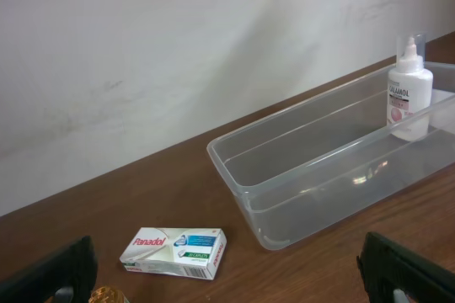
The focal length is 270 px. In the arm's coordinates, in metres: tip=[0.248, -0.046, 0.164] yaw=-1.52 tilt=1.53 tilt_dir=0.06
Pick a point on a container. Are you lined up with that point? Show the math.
Container: at (317, 161)
Where the gripper would land, going straight down: below the image
Error right in the image ≈ 0.062 m
Error up in the image ≈ 0.152 m
Image right, in the arm's axes = (cos(yaw), sin(yaw)) = (cos(-1.52), sin(-1.52)) = (0.051, -0.999)
Image up, in the arm's axes = (-sin(yaw), cos(yaw)) = (0.999, 0.051)
Move = error right * image right + error up * image up = 0.062 * (0.051, -0.999) + 0.152 * (0.999, 0.051) = (0.155, -0.054) m
Target = tip + move = (0.248, -0.046) + (0.155, -0.054) = (0.403, -0.100) m
Length of the move = sqrt(0.155^2 + (-0.054)^2) = 0.164 m
Lined up (within 0.02 m)? 0.164 >= 0.02, so no
